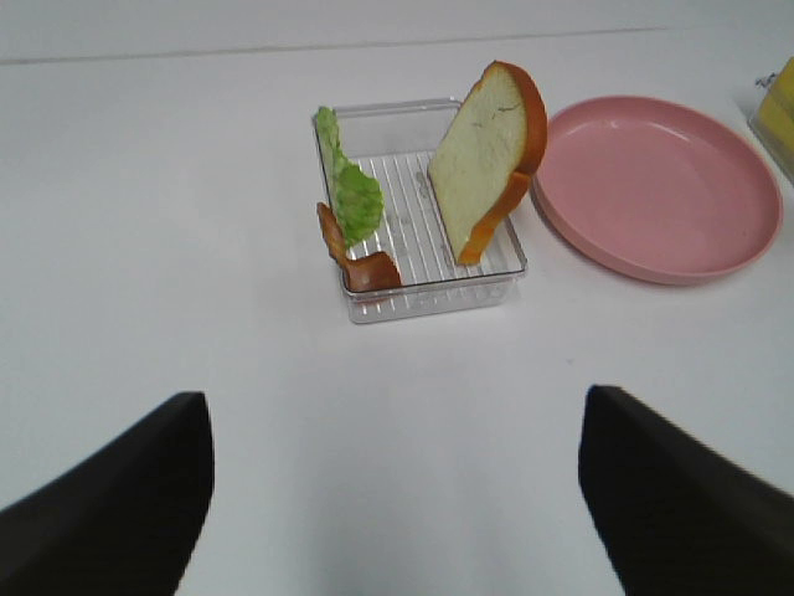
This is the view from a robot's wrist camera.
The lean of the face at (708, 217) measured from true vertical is 87 degrees.
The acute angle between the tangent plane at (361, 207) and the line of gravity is 82 degrees.
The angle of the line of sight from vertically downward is 33 degrees.
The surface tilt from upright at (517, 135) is 18 degrees.
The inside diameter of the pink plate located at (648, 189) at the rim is 0.190 m.
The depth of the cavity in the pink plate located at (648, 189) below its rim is 0.025 m.
